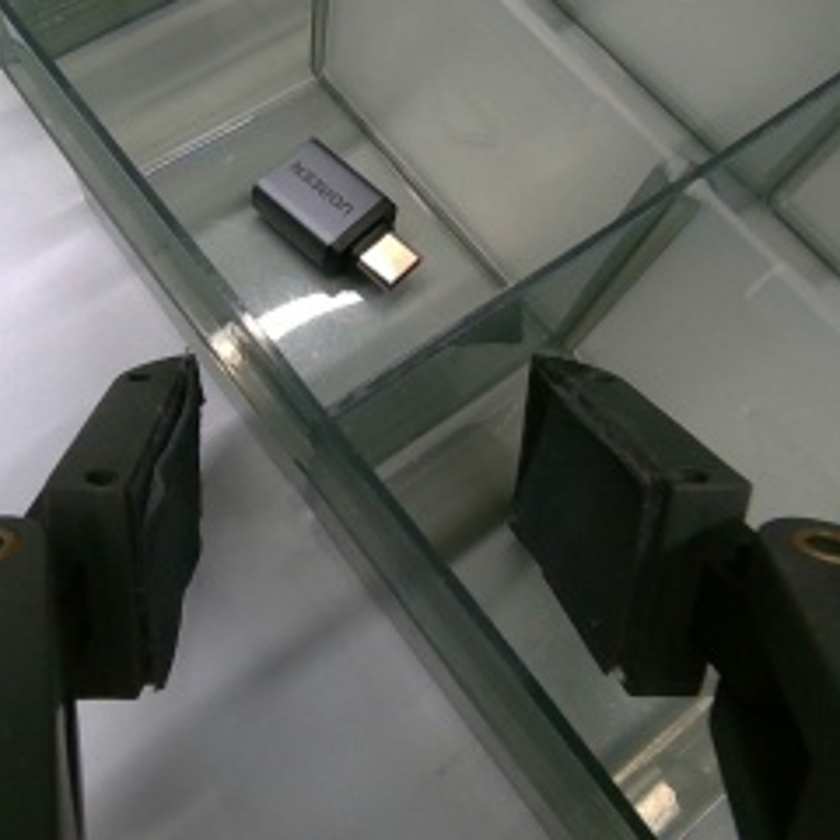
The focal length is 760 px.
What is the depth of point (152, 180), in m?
0.125
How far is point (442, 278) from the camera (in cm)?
12.2
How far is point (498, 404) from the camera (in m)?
0.114
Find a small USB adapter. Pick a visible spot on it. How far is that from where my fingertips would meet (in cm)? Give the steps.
Where the fingertips would meet: pixel (383, 463), depth ≈ 11.2 cm
Small USB adapter: pixel (323, 204), depth ≈ 11.6 cm
Ahead = object depth − fingertip depth = 11.6 − 11.2 = 0.4 cm
Right of the fingertips ≈ -0.9 cm
Down from the fingertips ≈ -3.9 cm
Straight-line distance = √(ahead² + right² + down²) = √(0.4² + (-0.9)² + (-3.9)²) = 4.0 cm
